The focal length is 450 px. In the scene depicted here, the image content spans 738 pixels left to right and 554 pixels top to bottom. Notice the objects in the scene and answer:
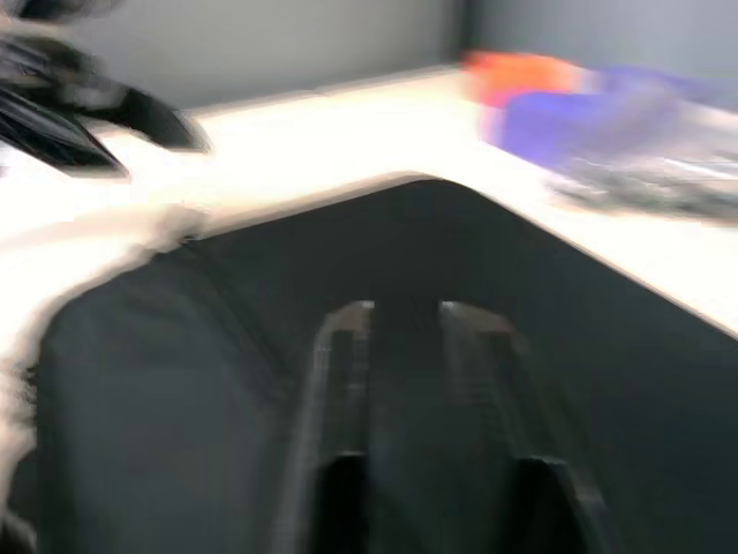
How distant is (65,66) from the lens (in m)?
0.254

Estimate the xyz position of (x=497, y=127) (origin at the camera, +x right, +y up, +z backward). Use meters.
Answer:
(0.127, 0.145, -0.443)

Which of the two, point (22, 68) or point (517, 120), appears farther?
point (517, 120)

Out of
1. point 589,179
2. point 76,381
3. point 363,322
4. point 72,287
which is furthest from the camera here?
point 589,179

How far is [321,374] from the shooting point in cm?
6.8

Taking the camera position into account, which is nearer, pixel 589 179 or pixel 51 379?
pixel 51 379

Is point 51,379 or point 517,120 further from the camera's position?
point 517,120

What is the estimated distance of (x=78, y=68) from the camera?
26.3cm

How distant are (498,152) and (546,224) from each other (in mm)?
125

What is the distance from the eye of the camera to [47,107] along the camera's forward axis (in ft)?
0.788

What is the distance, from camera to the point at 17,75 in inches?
9.39

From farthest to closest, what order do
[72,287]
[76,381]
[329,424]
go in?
[72,287], [76,381], [329,424]

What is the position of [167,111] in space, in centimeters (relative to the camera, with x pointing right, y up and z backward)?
(-13.0, 10.6, -29.1)

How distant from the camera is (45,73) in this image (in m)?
0.245

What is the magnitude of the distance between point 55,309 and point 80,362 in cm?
7.0

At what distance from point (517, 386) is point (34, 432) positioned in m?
0.234

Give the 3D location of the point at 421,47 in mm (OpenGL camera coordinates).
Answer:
(93, 400, -790)

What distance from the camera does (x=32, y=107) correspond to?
0.230 meters

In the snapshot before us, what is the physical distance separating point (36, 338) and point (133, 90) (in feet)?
0.533

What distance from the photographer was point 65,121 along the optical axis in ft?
0.766

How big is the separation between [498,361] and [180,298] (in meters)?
0.230

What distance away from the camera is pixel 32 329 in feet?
0.867
